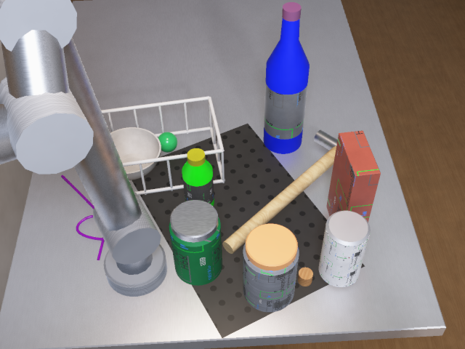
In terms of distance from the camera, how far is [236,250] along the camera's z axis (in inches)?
39.49

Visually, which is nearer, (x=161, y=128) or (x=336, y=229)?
(x=336, y=229)

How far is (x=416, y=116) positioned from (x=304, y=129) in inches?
58.80

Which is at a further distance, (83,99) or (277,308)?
(277,308)

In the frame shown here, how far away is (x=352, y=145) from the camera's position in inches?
35.78

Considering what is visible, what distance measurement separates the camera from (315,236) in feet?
3.347

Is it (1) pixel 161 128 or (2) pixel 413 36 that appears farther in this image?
(2) pixel 413 36

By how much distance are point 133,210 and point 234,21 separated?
77.2 cm

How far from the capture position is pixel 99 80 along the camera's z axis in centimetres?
131.3

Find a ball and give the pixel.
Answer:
(168, 142)

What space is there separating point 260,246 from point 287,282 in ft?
0.231

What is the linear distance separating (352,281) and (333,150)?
11.06 inches

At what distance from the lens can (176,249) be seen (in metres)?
0.897

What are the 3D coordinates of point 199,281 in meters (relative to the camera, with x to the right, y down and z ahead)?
(-0.053, 0.171, 0.943)

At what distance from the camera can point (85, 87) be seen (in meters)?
0.657

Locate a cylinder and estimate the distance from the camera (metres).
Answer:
[305,276], 0.943 metres

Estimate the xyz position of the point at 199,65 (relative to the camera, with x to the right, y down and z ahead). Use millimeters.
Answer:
(-75, -246, 1343)

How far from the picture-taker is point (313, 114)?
122.9cm

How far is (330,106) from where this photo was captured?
124.5 centimetres
